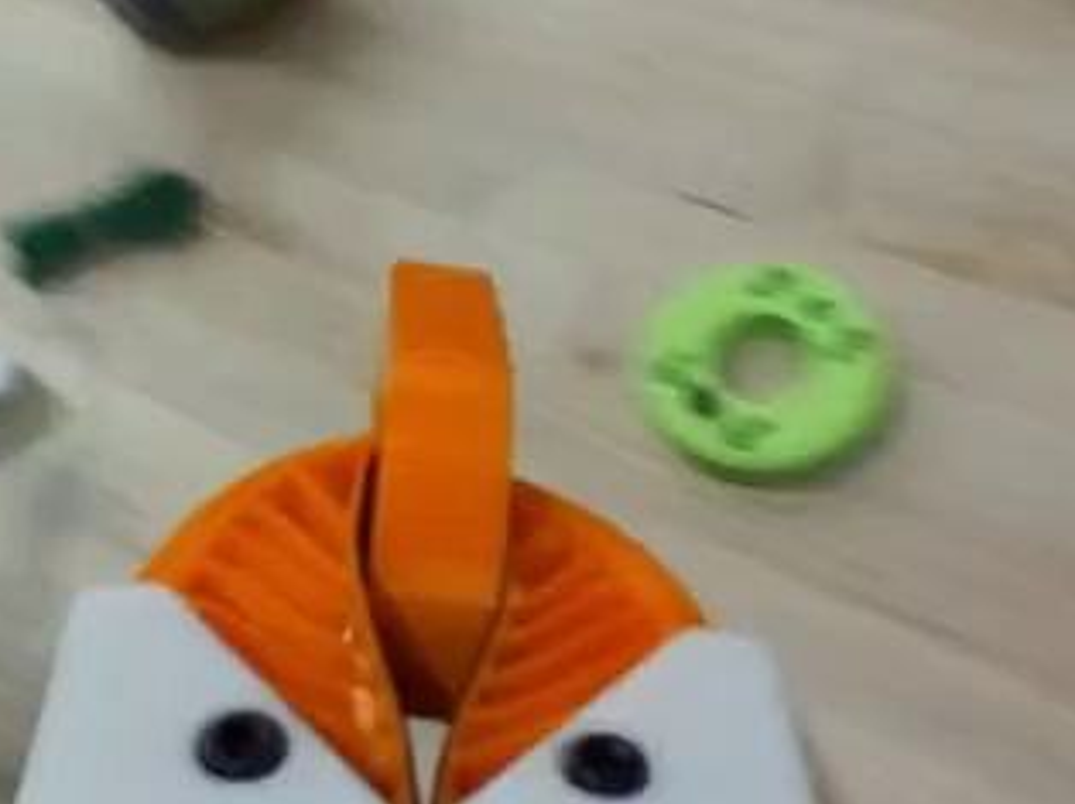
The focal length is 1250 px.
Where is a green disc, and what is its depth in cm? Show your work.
Position in the image: (754, 439)
Endpoints: (652, 425), (872, 315)
Apparent size = sqrt((872 - 652)^2 + (425 - 315)^2) = 246 px
Actual size: about 8.9 cm
Distance = focal length * actual size / apparent size = 1250 * 8.9 / 246 = 45.2 cm
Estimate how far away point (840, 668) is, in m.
0.42
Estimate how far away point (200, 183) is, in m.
0.63
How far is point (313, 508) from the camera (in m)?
0.17
